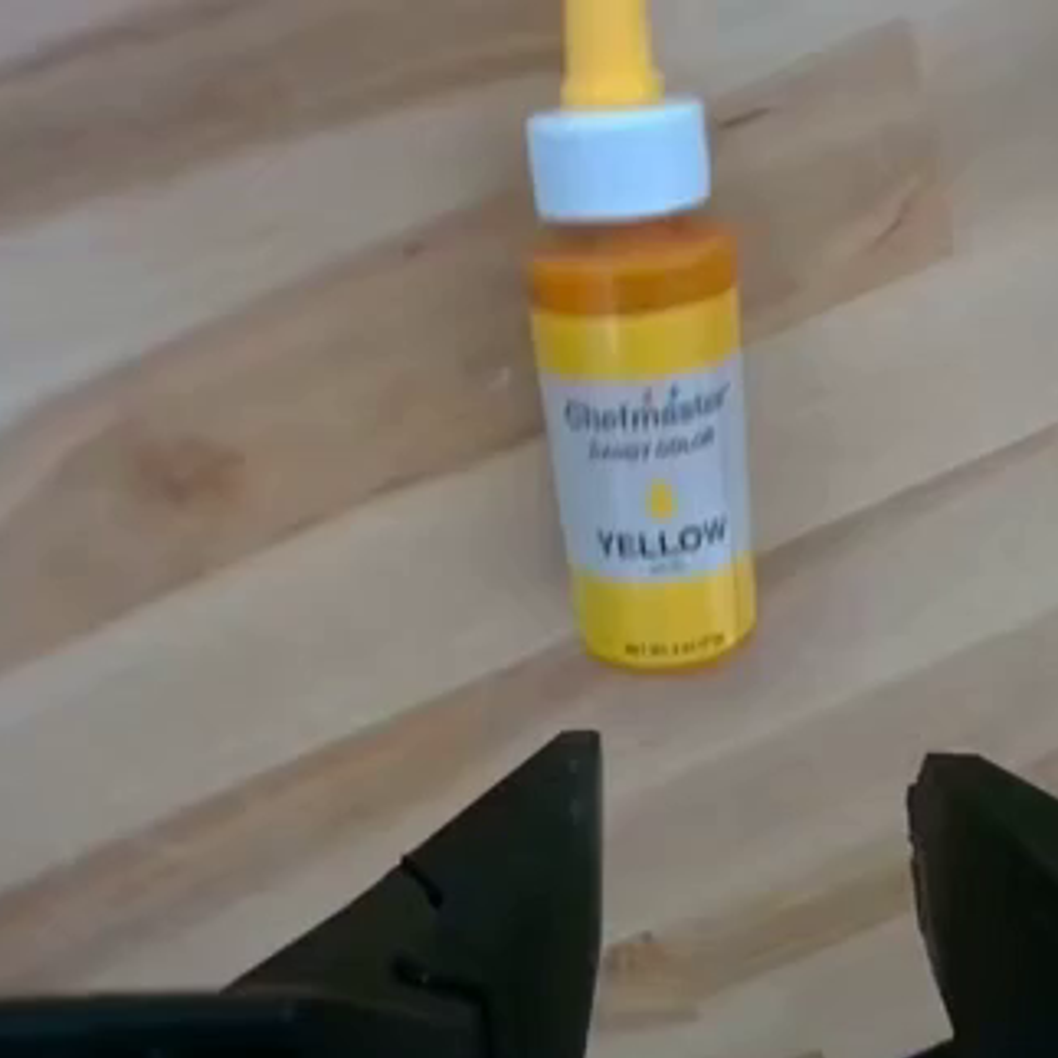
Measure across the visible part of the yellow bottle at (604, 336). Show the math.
Physical size ≈ 3.2 cm
Edge pixels: (532, 340), (738, 329)
Size in pixels = √((738 - 532)² + (340 - 329)²) = 206 px
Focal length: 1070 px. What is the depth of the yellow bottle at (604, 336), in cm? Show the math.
Depth = focal length · physical size / size in pixels = 1070 · 3.2 / 206 = 16.6 cm
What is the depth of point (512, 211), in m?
0.180
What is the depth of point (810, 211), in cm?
19.1
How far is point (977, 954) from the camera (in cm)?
8.8
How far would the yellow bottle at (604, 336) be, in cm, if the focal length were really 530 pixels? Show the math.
Depth = focal length · physical size / size in pixels = 530 · 3.2 / 206 = 8.2 cm
